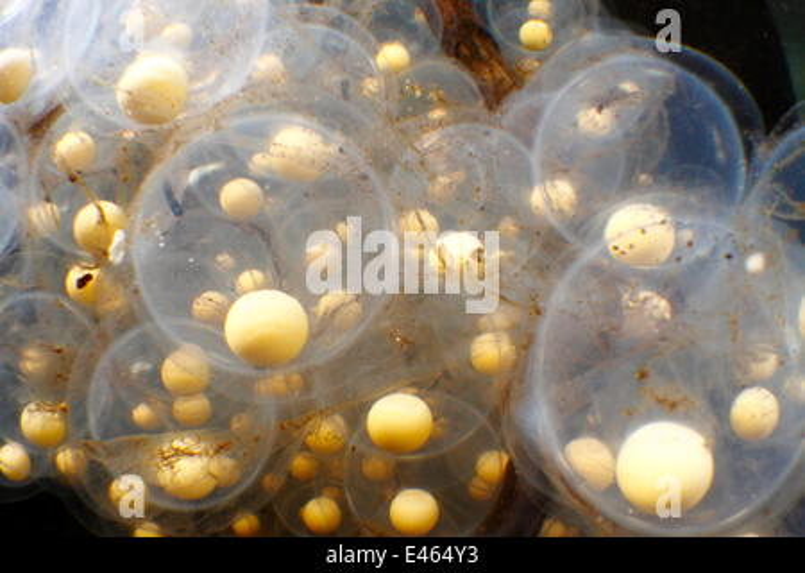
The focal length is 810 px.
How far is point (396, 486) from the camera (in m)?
0.066
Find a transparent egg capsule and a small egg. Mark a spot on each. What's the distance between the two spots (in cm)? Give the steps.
Transparent egg capsule: pixel (260, 242), depth ~ 5.9 cm
Small egg: pixel (664, 466), depth ~ 5.0 cm
Offset across the image ~ 3.0 cm
Depth offset = 5.9 - 5.0 = 0.9 cm
Distance = sqrt(offset across the image**2 + depth offset**2) = sqrt(3.0**2 + 0.9**2) = 3.1 cm
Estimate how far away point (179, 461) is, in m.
0.065
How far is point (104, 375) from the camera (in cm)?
6.8
